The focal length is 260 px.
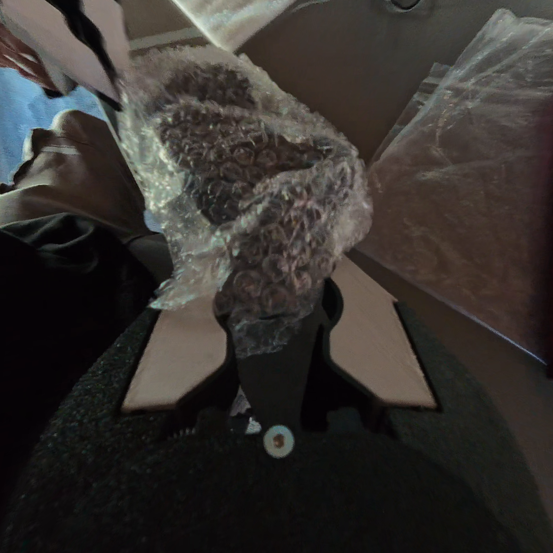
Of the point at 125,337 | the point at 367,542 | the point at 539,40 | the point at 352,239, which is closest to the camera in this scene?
the point at 367,542

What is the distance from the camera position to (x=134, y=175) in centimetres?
14.3

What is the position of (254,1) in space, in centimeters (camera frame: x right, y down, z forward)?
(-1.9, -23.6, 22.3)

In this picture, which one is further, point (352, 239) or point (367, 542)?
point (352, 239)

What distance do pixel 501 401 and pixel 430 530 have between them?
4.30 inches

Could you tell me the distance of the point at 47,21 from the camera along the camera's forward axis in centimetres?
14.0

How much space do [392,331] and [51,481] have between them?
0.09 meters

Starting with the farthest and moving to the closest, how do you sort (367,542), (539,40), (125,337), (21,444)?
1. (21,444)
2. (539,40)
3. (125,337)
4. (367,542)

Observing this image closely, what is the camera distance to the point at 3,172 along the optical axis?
1.58 meters

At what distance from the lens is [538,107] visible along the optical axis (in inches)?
5.45

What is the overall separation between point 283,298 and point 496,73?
7.31 inches

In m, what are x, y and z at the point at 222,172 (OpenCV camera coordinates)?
(-0.021, -0.040, 0.100)

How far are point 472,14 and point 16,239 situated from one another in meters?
0.41

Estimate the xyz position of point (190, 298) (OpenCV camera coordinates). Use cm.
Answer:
(-3.0, 0.7, 9.3)

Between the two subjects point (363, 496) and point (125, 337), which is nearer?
point (363, 496)

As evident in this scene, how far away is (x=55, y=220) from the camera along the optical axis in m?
0.36

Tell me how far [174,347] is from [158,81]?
0.13m

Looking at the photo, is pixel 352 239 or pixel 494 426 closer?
pixel 494 426

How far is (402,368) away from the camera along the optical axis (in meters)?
0.07

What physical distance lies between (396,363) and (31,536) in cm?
7.9

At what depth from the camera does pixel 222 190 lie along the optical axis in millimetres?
98

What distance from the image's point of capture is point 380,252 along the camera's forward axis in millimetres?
147

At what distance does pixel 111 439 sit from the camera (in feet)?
0.19
